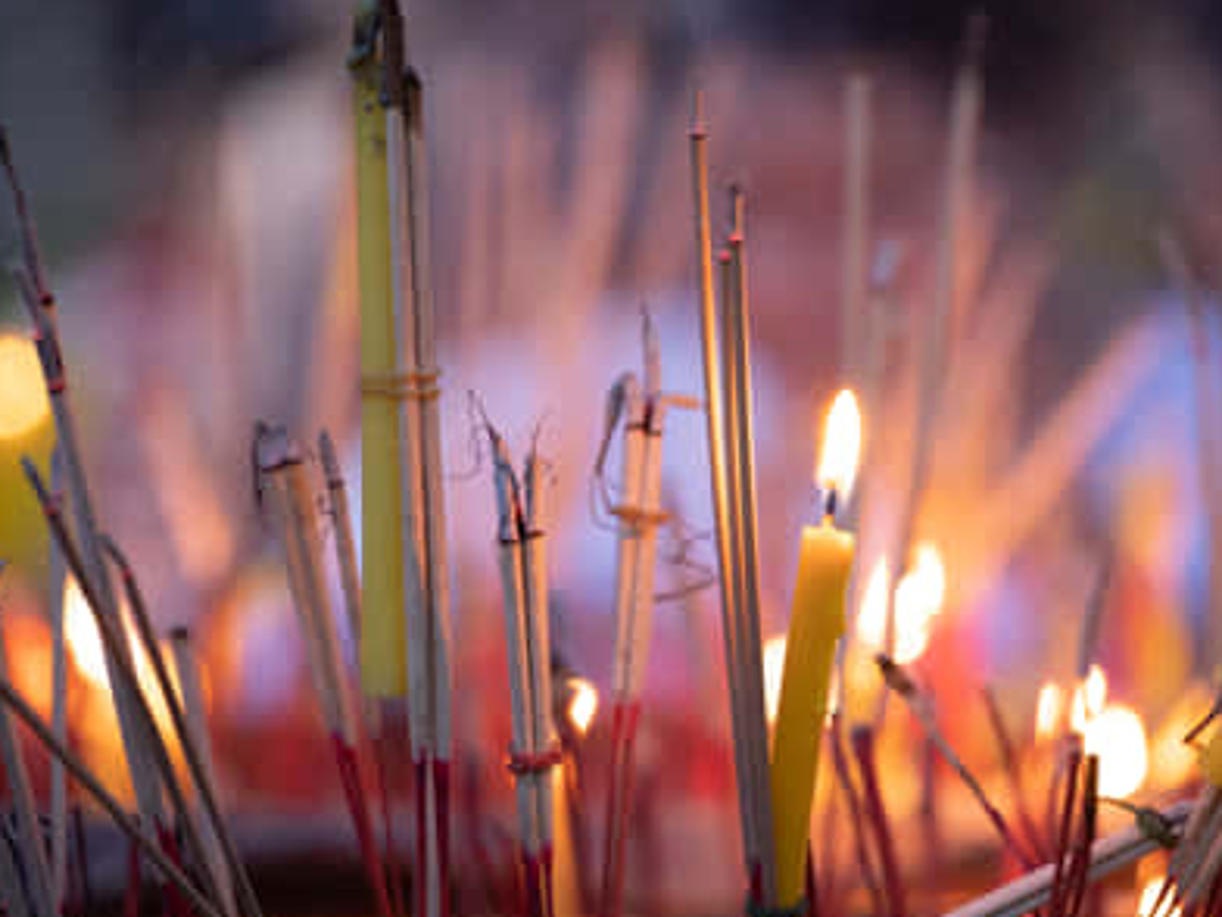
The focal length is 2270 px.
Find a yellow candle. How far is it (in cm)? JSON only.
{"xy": [375, 372], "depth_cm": 54.4}
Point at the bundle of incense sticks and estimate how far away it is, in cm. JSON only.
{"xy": [406, 463], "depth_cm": 54.5}
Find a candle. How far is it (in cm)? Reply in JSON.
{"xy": [808, 690], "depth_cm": 54.0}
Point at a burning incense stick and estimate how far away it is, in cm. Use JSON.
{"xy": [734, 544], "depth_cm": 53.6}
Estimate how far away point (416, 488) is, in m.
0.547
